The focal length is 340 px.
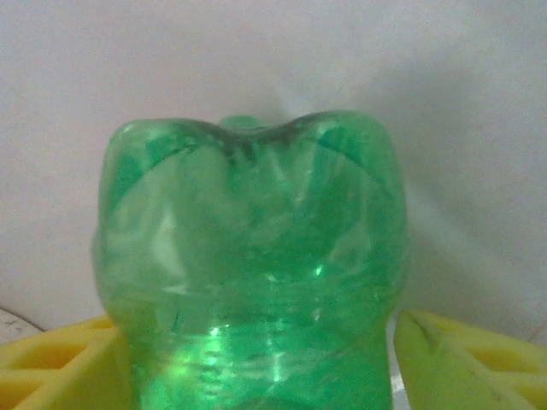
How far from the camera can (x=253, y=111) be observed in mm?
98

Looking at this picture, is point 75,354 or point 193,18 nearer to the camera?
point 75,354

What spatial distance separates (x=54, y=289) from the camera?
0.149 meters

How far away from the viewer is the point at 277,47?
91mm

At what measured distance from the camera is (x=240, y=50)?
9.5 centimetres

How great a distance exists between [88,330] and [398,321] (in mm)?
78

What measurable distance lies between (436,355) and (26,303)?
177 millimetres

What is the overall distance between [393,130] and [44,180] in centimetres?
13.2

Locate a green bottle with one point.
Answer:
[248, 239]

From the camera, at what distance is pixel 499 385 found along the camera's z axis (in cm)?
5.6

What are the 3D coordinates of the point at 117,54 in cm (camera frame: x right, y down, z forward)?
(-5.0, -4.9, 10.8)

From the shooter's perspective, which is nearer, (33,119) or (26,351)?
(26,351)

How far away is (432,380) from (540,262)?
0.133 ft

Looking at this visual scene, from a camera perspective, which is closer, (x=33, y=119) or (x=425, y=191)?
(x=425, y=191)

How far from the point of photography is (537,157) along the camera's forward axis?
77 mm

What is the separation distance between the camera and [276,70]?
0.093 m

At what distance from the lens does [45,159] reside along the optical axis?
131mm

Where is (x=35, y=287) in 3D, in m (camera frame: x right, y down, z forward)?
(-0.109, 0.038, 0.153)
